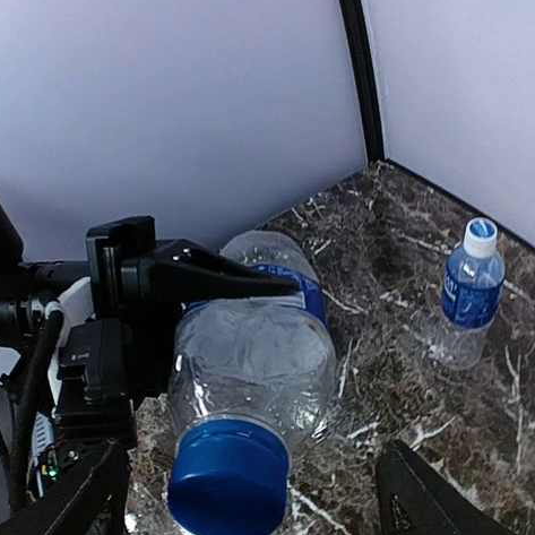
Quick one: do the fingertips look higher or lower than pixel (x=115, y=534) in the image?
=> The fingertips are higher in the image.
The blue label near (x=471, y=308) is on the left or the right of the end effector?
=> Going by the photo, right.
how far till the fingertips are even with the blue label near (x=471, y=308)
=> About 9.0 inches, forward only.
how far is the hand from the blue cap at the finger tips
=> 0.6 inches from the fingertips.
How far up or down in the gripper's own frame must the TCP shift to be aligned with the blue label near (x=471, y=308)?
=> It's 3.8 inches down.
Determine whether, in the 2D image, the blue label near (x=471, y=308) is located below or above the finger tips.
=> In the 2D image, the blue label near (x=471, y=308) is above the finger tips.
